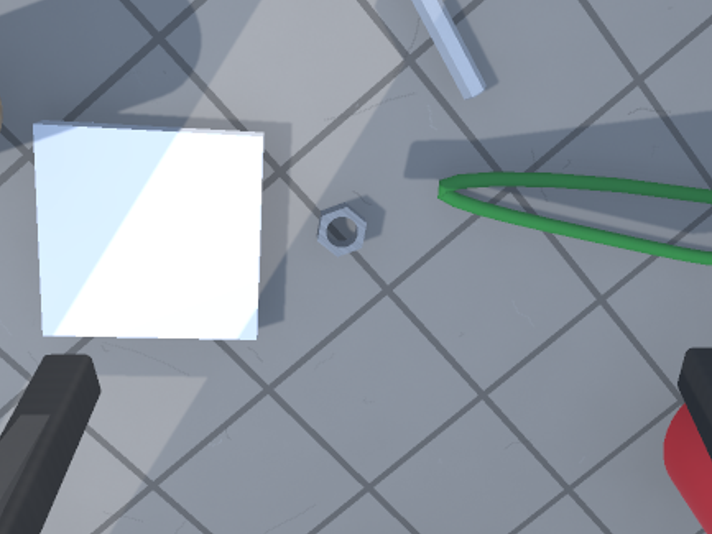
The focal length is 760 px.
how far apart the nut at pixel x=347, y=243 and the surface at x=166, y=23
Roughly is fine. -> Approx. 8 cm
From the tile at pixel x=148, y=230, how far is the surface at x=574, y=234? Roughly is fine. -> Approx. 12 cm
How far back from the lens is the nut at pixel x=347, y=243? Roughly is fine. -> Approx. 22 cm
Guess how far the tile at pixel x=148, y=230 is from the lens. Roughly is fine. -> Approx. 21 cm
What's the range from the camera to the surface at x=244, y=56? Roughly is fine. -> Approx. 21 cm
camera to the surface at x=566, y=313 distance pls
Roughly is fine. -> Approx. 24 cm
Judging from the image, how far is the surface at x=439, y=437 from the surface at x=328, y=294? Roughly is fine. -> Approx. 6 cm
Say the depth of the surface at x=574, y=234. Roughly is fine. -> Approx. 22 cm
